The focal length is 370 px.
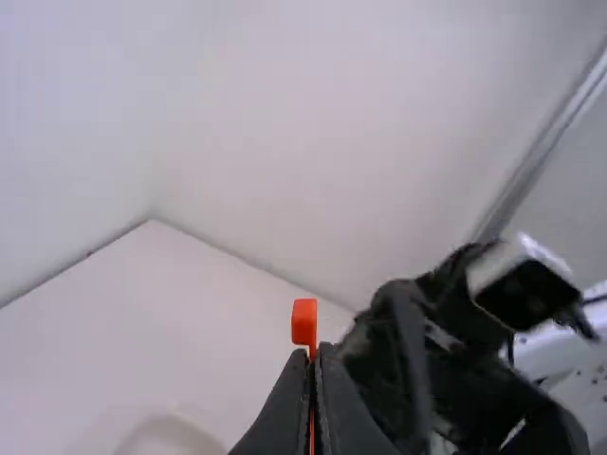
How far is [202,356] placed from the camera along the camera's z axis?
64.9 cm

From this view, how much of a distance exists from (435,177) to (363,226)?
0.688ft

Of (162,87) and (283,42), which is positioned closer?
(162,87)

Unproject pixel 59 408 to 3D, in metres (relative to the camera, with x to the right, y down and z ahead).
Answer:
(-0.324, 0.227, 0.471)

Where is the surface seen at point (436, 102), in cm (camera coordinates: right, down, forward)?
(28.3, -29.1, 83.4)

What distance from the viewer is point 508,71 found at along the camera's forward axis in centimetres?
80.1

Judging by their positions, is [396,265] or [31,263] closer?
[31,263]

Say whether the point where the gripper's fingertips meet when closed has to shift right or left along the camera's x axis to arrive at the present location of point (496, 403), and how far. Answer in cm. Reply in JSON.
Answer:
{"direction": "right", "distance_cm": 10.4}

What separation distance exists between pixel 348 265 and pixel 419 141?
0.359 meters

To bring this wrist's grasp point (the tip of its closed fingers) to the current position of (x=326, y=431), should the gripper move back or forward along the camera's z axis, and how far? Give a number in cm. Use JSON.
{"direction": "back", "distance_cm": 3.7}

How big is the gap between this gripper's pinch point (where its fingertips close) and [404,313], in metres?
0.097

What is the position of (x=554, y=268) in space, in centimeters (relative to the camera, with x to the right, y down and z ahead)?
(12.4, 1.9, 18.8)

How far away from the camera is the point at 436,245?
3.081ft

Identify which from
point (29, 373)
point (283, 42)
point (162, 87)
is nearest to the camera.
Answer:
point (29, 373)

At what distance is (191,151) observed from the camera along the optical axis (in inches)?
36.73

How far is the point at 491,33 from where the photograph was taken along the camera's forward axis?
0.783 meters

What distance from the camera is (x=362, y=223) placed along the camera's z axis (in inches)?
37.11

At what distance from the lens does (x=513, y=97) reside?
2.673 ft

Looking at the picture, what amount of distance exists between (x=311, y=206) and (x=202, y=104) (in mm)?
362

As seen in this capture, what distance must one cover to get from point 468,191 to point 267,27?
23.60 inches

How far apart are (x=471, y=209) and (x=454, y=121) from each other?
8.53 inches

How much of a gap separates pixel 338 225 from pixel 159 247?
44.2cm

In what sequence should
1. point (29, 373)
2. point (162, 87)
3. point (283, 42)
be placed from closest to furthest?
point (29, 373) → point (162, 87) → point (283, 42)

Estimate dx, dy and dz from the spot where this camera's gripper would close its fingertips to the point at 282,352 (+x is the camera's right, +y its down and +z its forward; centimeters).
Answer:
(-6.1, 21.2, 65.9)

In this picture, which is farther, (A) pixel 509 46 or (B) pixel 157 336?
(A) pixel 509 46

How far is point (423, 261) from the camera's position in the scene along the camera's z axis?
0.956 m

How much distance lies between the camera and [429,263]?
0.955 metres
